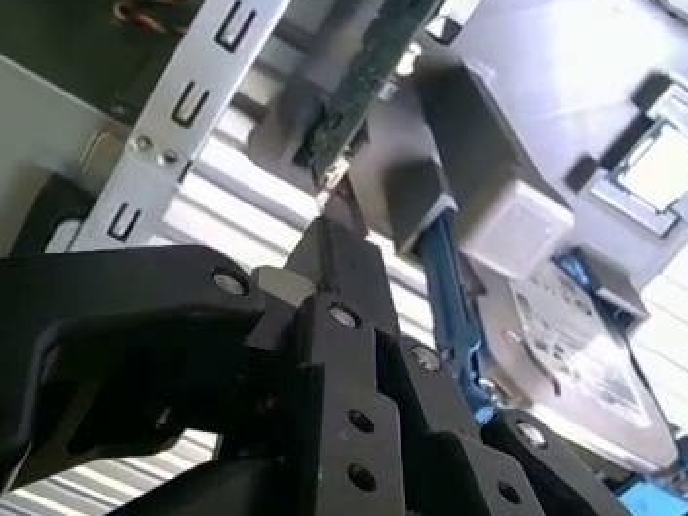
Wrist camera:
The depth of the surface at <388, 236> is 394 millimeters.
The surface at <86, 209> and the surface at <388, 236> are 211 millimeters apart.
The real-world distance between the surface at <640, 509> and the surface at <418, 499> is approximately 211 millimeters.
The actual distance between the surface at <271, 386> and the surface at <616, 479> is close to 208 millimeters.
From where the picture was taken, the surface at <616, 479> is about 276 millimeters away.
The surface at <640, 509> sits 277 millimeters from the camera.
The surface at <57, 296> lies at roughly 89 millimeters from the camera.
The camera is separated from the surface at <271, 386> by 109 millimeters.
